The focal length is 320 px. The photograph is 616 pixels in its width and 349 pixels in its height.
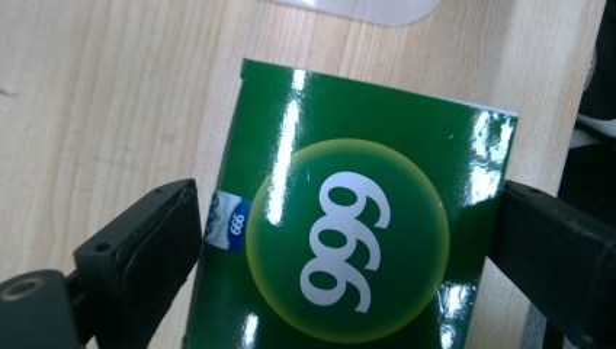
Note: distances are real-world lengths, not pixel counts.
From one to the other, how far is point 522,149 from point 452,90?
0.04 meters

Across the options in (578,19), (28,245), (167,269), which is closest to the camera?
(167,269)

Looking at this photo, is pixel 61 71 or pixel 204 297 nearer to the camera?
pixel 204 297

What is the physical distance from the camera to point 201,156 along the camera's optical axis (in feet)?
0.56

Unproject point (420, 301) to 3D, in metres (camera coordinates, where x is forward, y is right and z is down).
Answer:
(0.084, 0.030, 0.034)

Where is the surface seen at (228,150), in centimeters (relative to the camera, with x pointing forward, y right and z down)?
(8.7, -2.2, -0.7)

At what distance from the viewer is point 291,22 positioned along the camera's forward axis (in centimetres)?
16.7

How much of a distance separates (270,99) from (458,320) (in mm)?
78

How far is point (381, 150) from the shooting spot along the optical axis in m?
0.08

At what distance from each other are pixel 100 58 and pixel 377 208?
177mm

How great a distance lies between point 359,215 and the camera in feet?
0.28

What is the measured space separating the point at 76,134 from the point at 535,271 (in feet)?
0.70

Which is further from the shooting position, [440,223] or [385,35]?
[385,35]

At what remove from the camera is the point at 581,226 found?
0.06 m

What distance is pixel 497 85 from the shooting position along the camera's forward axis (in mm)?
159

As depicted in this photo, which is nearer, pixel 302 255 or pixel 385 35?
pixel 302 255

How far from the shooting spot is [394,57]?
0.16 metres

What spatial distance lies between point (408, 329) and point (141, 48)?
0.18m

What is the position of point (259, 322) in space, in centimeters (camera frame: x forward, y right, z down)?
(8.6, -1.3, 4.0)

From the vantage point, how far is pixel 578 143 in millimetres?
269

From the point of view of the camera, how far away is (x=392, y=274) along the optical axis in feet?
0.28

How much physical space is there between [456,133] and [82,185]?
19.0cm

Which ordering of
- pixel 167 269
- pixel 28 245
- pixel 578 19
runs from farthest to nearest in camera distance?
pixel 28 245
pixel 578 19
pixel 167 269
